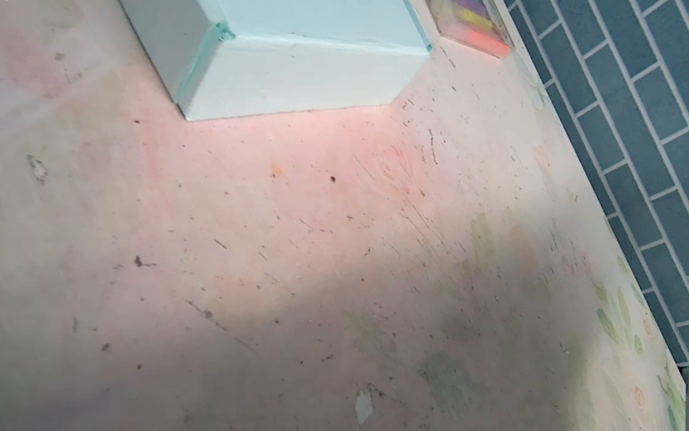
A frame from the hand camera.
The distance between the camera and the spot at (377, 285) comes out to 8 inches.
Measured from the camera, the spot at (473, 94) sits behind the spot at (478, 235) by 4 inches.
Of the two, the spot at (513, 93) and the spot at (204, 194), the one nearest the camera is the spot at (204, 194).
The Euclidean distance from the spot at (377, 285) to the spot at (513, 93) measures 15 inches.
In terms of distance to the camera, between the spot at (598, 349) and the spot at (663, 194) the larger belongs to the spot at (663, 194).
